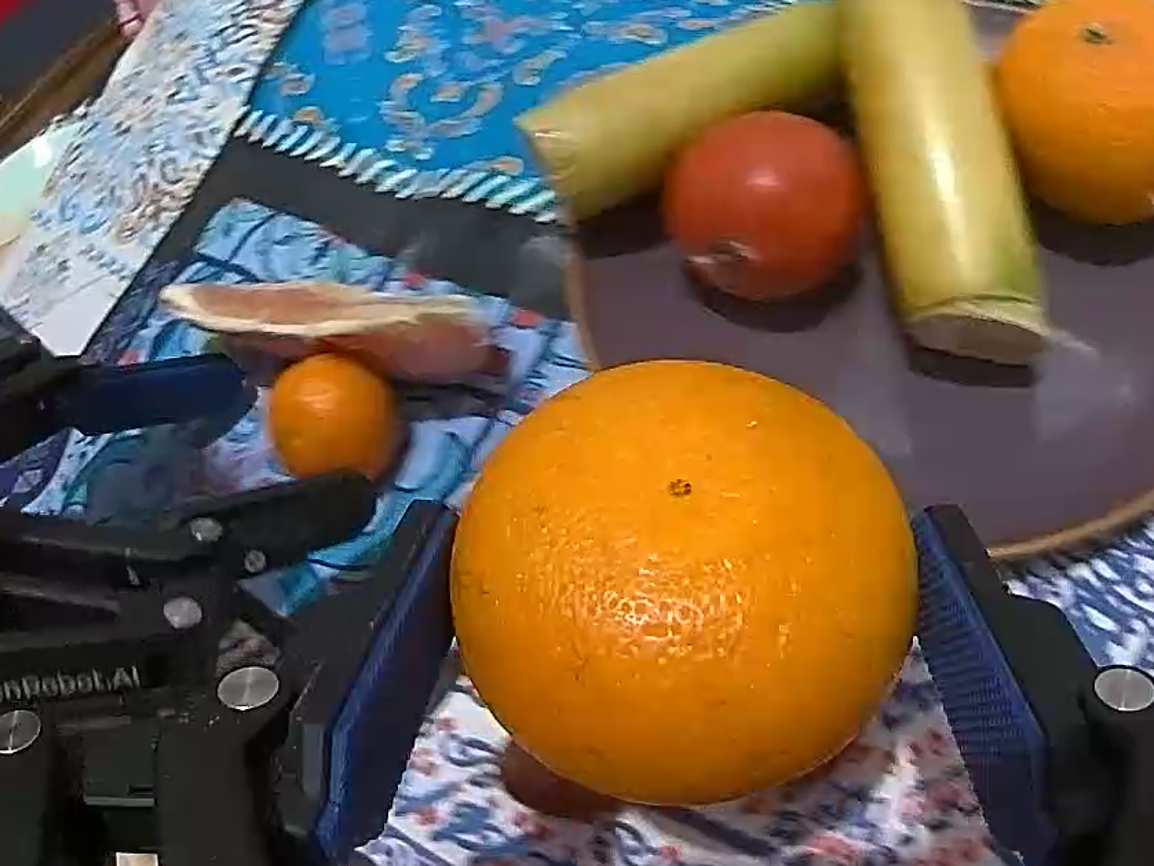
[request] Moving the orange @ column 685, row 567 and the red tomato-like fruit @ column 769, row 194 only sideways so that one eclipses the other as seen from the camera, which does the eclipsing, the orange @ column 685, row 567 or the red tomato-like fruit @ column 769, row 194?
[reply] the orange
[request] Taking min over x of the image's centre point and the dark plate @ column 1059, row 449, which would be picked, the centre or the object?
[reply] the centre
